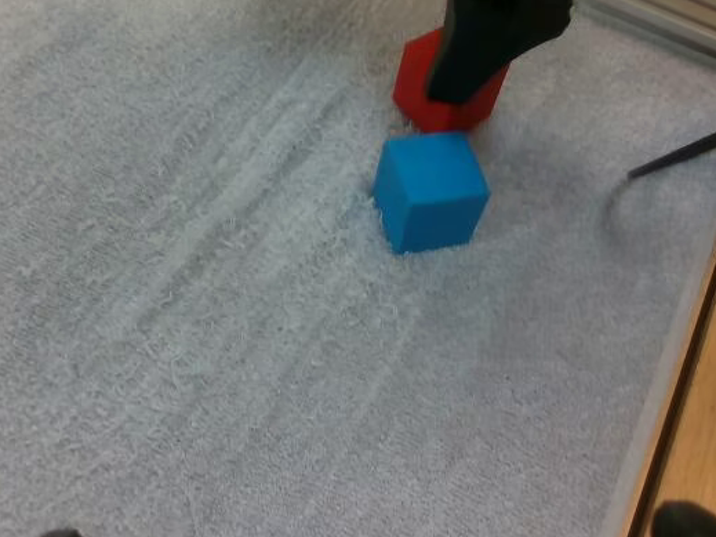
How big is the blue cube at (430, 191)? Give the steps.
Actual span ≈ 5.4 cm
Edges: (423, 134), (438, 249)
Span in the image = √((438 − 423)² + (249 − 134)²) = 116 px
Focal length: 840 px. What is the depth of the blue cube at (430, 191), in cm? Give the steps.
Distance = focal length × actual span ÷ span in the image = 840 × 5.4 ÷ 116 = 39.1 cm
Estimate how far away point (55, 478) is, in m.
0.329
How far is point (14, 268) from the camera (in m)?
0.379
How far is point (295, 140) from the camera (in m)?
0.433
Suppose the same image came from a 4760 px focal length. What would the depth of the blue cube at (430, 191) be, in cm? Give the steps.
Distance = focal length × actual span ÷ span in the image = 4760 × 5.4 ÷ 116 = 221.6 cm
